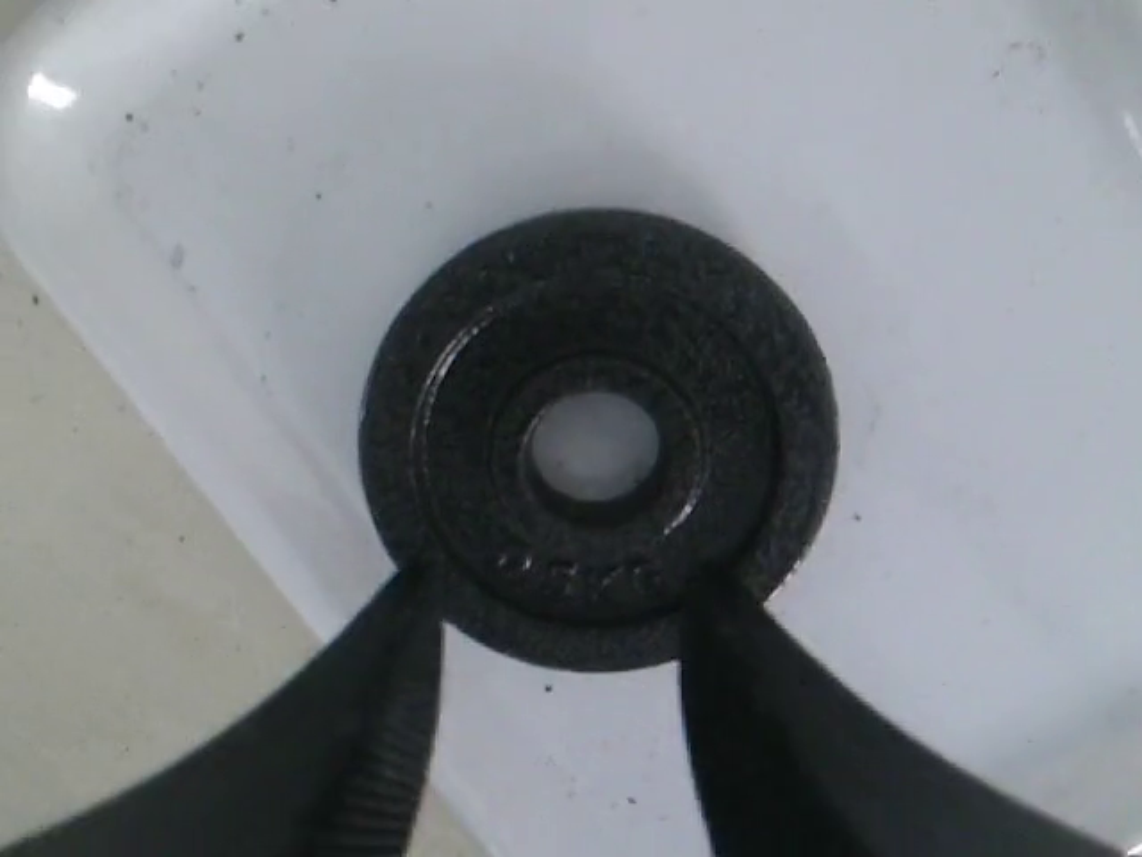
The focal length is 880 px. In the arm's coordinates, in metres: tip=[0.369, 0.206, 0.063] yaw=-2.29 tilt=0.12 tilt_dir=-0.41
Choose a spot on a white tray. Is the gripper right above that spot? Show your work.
White tray: pixel (928, 199)
Where the gripper would land: (572, 472)
Error right in the picture ≈ 0.066 m
Error up in the picture ≈ 0.057 m
Picture right, in the arm's axes = (cos(yaw), sin(yaw)) = (cos(-2.29), sin(-2.29)) = (-0.659, -0.752)
Picture up, in the arm's axes = (-sin(yaw), cos(yaw)) = (0.752, -0.659)
Move = error right * picture right + error up * picture up = 0.066 * (-0.659, -0.752) + 0.057 * (0.752, -0.659) = (-0.001, -0.087) m
New position = tip + move = (0.369, 0.206) + (-0.001, -0.087) = (0.368, 0.119) m
Length of the move = sqrt((-0.001)^2 + (-0.087)^2) = 0.087 m
Lined up (within 0.02 m)? 0.087 >= 0.02, so no
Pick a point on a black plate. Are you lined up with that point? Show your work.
Black plate: pixel (714, 357)
Where the gripper would land: (572, 472)
Error right in the picture ≈ 0.027 m
Error up in the picture ≈ 0.027 m
Picture right, in the arm's axes = (cos(yaw), sin(yaw)) = (cos(-2.29), sin(-2.29)) = (-0.659, -0.752)
Picture up, in the arm's axes = (-sin(yaw), cos(yaw)) = (0.752, -0.659)
Move = error right * picture right + error up * picture up = 0.027 * (-0.659, -0.752) + 0.027 * (0.752, -0.659) = (0.003, -0.038) m
New position = tip + move = (0.369, 0.206) + (0.003, -0.038) = (0.372, 0.168) m
Length of the move = sqrt(0.003^2 + (-0.038)^2) = 0.038 m
Lined up (within 0.02 m)? 0.038 >= 0.02, so no
